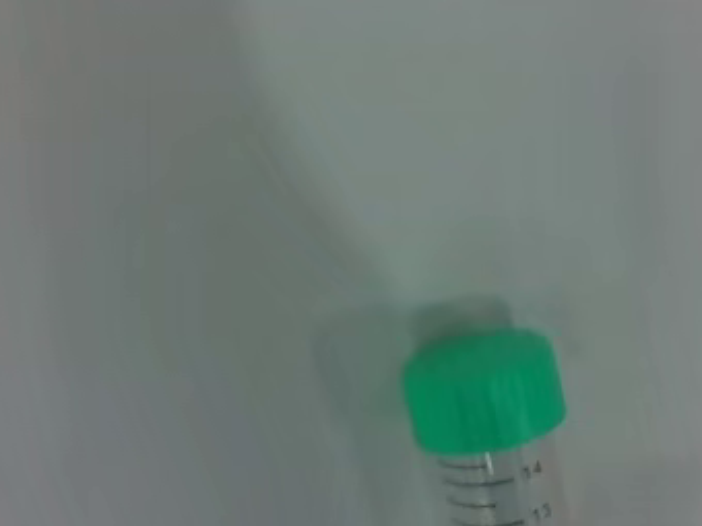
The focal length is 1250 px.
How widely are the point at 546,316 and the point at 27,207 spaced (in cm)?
7.4

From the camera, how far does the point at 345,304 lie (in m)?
0.173

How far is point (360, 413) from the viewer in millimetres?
176

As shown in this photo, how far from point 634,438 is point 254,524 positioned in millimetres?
59

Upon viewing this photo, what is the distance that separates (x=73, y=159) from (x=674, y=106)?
0.282 feet

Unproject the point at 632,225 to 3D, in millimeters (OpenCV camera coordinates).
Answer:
(41, -5, 185)

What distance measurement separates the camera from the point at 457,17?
17.3 centimetres

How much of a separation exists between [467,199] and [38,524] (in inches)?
2.87

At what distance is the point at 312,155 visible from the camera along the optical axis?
16.9 centimetres

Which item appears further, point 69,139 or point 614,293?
point 614,293

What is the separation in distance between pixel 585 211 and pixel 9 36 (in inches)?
3.26

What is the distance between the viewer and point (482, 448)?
0.165 m

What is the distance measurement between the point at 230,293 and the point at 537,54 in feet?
0.179

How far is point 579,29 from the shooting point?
17.8cm

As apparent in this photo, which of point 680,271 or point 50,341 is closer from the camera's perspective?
point 50,341

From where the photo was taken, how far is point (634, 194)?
184 mm

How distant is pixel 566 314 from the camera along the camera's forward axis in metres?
0.183

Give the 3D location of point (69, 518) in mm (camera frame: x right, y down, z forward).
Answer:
(-37, 34, 165)

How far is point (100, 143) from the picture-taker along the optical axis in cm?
16.1

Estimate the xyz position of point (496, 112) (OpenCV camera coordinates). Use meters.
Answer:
(0.020, -0.021, 0.176)

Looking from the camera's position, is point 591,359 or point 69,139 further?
point 591,359
